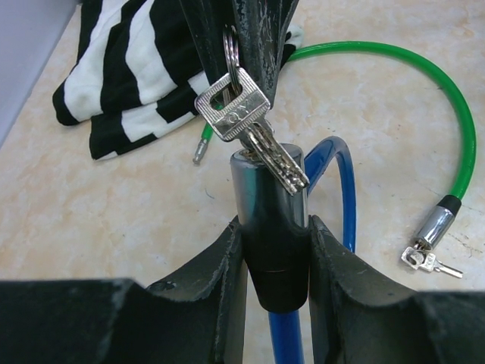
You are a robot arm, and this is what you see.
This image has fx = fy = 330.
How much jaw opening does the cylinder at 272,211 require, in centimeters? About 2.3 centimeters
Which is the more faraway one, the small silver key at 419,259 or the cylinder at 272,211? The small silver key
